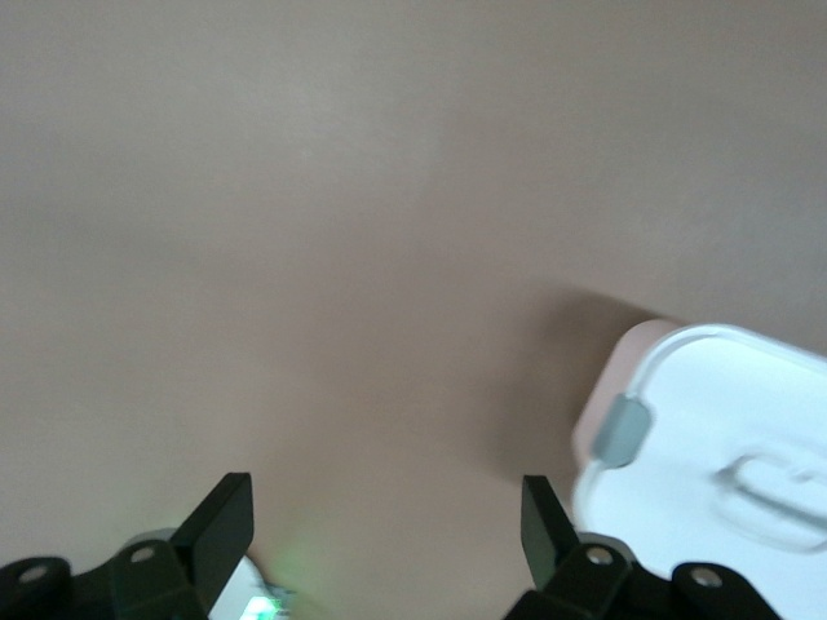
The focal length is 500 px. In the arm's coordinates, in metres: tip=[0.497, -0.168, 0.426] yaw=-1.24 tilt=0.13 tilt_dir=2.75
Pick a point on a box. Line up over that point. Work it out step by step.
Box: pixel (722, 452)
Going straight down, the gripper lands at: (439, 302)
Offset right in the image ≈ 0.256 m
Offset up in the image ≈ -0.114 m
Image right, in the arm's axes = (cos(yaw), sin(yaw)) = (cos(-1.24), sin(-1.24)) = (0.325, -0.946)
Image up, in the arm's axes = (-sin(yaw), cos(yaw)) = (0.946, 0.325)
Move = offset right * image right + offset up * image up = 0.256 * (0.325, -0.946) + (-0.114) * (0.946, 0.325) = (-0.025, -0.279) m
Goal = tip + move = (0.497, -0.168) + (-0.025, -0.279) = (0.472, -0.447) m
Length of the move = sqrt((-0.025)^2 + (-0.279)^2) = 0.280 m
Already lined up (within 0.02 m)? 0.280 >= 0.02, so no
